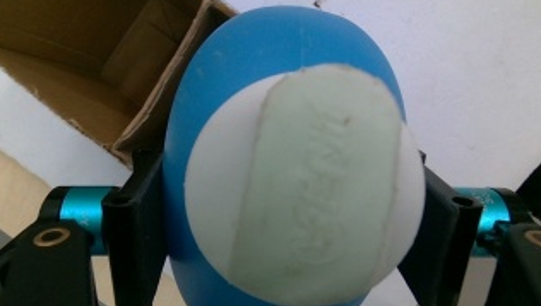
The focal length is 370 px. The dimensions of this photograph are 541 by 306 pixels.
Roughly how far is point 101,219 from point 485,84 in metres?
0.37

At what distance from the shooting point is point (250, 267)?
6.6cm

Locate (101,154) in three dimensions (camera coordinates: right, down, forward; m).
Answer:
(-0.171, 0.002, 0.365)

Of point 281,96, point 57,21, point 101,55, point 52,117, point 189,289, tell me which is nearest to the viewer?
point 281,96

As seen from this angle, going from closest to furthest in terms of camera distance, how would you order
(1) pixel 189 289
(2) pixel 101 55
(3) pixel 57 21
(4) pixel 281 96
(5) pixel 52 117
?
(4) pixel 281 96
(1) pixel 189 289
(3) pixel 57 21
(2) pixel 101 55
(5) pixel 52 117

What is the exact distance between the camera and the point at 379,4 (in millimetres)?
349

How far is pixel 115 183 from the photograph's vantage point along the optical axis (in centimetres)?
36.8

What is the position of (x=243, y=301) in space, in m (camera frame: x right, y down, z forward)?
(-0.006, 0.034, 0.083)

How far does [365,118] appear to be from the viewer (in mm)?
62

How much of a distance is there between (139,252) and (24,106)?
1.211 feet

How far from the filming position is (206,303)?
8.8cm

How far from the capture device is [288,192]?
0.208 ft

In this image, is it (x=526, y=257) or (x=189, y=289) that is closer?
(x=526, y=257)

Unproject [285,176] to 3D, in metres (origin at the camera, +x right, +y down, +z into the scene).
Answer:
(0.002, 0.004, 0.063)

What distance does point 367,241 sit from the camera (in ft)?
0.22

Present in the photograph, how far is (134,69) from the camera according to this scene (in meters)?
0.35

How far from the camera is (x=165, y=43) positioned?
1.142 ft

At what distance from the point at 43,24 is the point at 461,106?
353mm

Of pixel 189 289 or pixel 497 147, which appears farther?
pixel 497 147

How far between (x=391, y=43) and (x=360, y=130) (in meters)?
0.32

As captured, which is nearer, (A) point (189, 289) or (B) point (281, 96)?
(B) point (281, 96)

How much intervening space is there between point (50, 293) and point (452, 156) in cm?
37.3

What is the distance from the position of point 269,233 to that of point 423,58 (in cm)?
33.7
